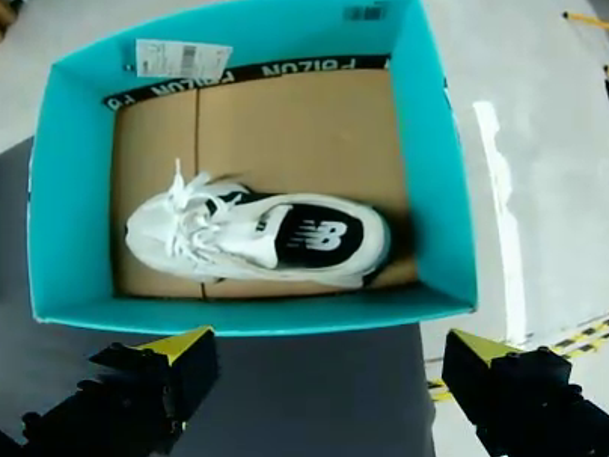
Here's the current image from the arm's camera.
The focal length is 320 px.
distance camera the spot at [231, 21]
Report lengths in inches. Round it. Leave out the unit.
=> 10
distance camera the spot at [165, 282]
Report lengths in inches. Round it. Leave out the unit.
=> 15
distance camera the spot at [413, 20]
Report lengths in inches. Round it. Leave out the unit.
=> 9
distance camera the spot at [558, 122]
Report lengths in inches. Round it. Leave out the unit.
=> 43
